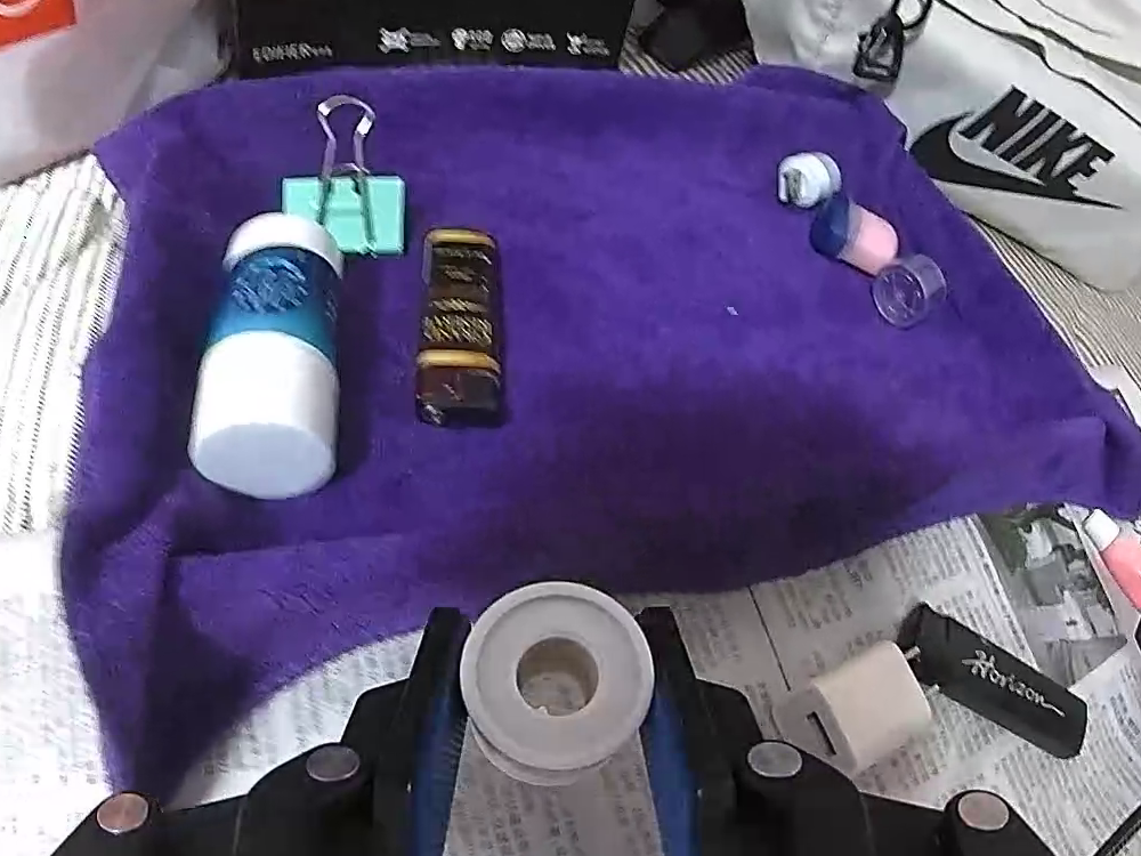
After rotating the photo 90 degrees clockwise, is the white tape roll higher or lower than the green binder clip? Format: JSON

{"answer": "lower"}

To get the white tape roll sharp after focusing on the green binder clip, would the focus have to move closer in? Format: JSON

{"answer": "yes"}

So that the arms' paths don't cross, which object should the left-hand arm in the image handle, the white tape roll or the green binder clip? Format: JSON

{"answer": "the green binder clip"}

